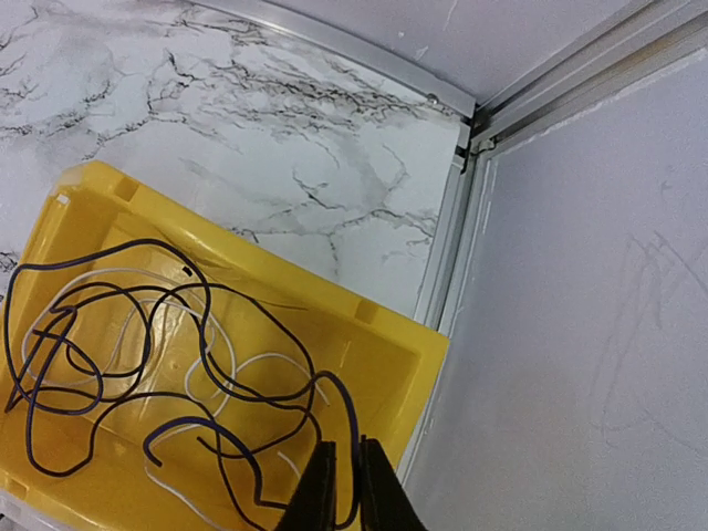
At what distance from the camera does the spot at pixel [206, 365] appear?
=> From the lens, the spot at pixel [206, 365] is about 0.176 m away.
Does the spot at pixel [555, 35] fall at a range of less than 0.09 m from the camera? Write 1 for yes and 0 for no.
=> 0
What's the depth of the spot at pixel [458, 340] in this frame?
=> The z-distance from the camera to the spot at pixel [458, 340] is 0.264 m.
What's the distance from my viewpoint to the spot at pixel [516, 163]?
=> The estimated depth of the spot at pixel [516, 163] from the camera is 0.265 m.
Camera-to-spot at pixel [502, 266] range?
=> From where the picture was taken, the spot at pixel [502, 266] is about 0.246 m away.
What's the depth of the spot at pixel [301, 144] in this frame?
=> Looking through the camera, the spot at pixel [301, 144] is about 0.208 m away.
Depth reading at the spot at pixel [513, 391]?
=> Measured from the camera, the spot at pixel [513, 391] is 0.195 m away.
